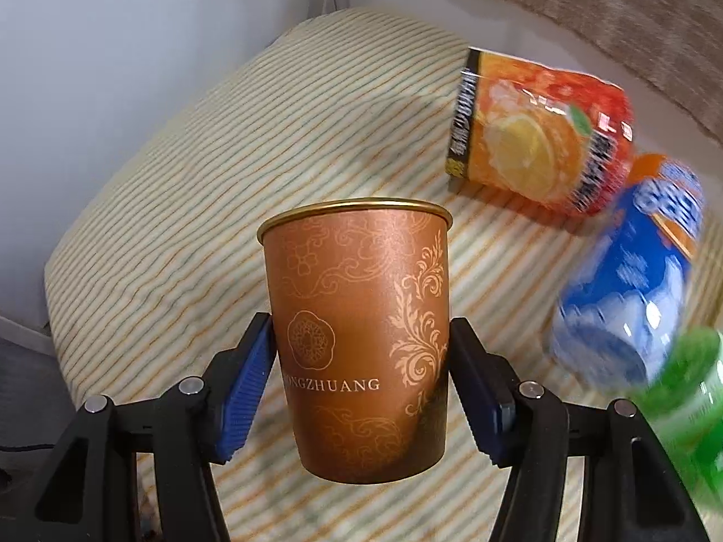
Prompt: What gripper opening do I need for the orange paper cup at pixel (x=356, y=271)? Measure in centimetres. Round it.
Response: 5 cm

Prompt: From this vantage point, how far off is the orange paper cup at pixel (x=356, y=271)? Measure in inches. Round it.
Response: About 4 in.

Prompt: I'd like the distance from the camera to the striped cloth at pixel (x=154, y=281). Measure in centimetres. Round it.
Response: It's about 19 cm away.

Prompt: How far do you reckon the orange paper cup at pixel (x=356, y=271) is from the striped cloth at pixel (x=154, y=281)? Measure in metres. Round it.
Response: Around 0.17 m, point to point.

